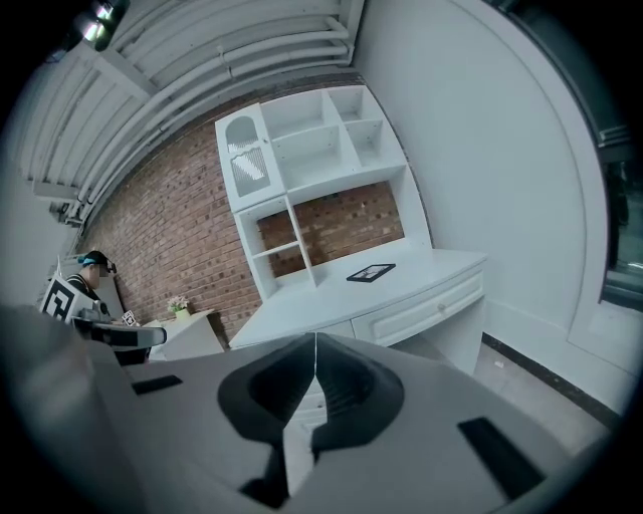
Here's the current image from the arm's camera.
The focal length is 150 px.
- point (x=431, y=284) range from camera (inches): 16.2
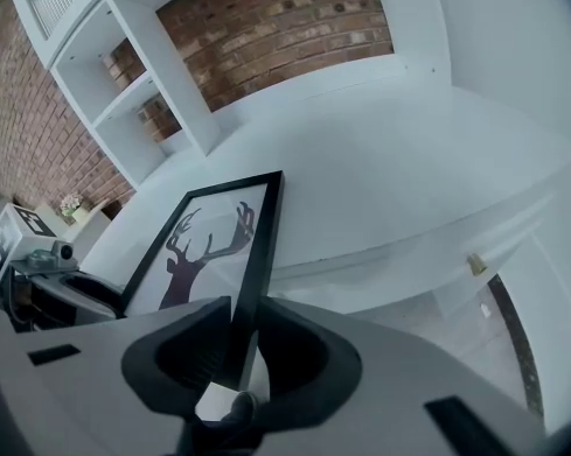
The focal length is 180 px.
- point (x=265, y=229) range from camera (inches): 5.9
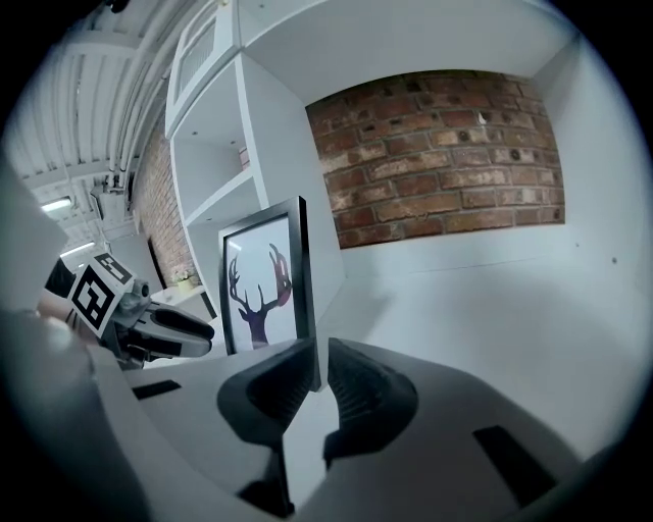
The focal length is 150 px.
- point (x=284, y=166) range from camera (inches): 8.3
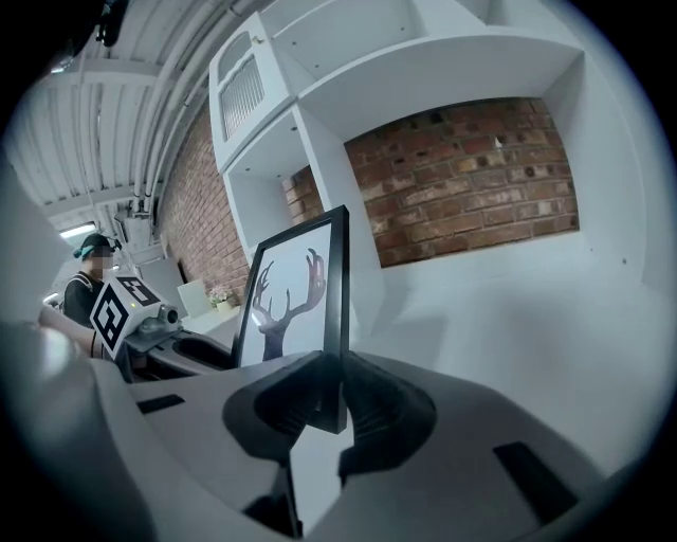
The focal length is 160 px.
- point (x=372, y=265) range from camera (inches): 16.2
